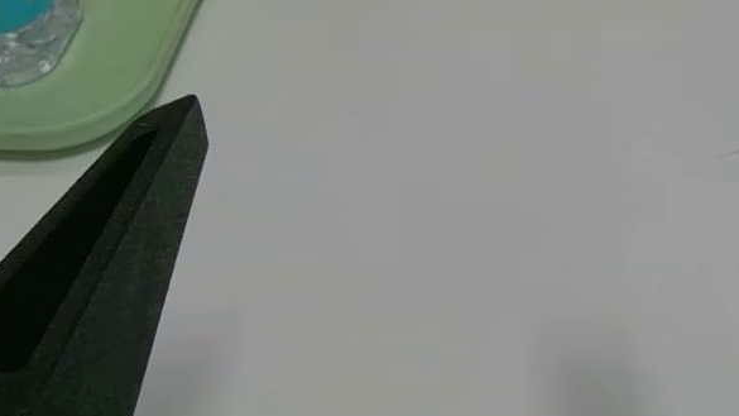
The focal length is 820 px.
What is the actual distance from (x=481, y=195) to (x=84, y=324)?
18.3 centimetres

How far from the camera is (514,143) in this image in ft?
0.881

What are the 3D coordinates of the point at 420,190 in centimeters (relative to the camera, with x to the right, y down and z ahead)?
(1.6, -0.6, 25.6)

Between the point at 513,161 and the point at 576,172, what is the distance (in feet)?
0.067

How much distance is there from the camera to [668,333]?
0.705 feet

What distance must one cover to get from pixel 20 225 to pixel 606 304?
173 millimetres

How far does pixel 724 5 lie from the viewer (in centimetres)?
31.8

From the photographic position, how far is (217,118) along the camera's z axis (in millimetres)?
285

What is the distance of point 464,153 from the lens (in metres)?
0.267

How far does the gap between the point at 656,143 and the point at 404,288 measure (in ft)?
0.334

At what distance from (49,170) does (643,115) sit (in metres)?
0.197

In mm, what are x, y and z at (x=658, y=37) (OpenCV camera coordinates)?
(112, -66, 305)

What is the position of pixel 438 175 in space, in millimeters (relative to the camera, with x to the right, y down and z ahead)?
(23, -11, 260)

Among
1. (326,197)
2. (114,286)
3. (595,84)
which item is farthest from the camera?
(595,84)

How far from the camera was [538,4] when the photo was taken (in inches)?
12.77

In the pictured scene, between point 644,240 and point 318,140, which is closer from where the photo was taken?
point 644,240

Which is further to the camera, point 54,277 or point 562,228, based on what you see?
point 562,228

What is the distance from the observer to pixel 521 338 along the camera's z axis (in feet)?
0.712

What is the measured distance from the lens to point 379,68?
0.300m

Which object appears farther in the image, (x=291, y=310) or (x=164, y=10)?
(x=164, y=10)

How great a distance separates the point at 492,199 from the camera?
0.252m

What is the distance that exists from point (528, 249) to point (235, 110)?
114 millimetres

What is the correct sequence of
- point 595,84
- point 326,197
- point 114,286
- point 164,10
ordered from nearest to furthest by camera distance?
point 114,286
point 326,197
point 595,84
point 164,10
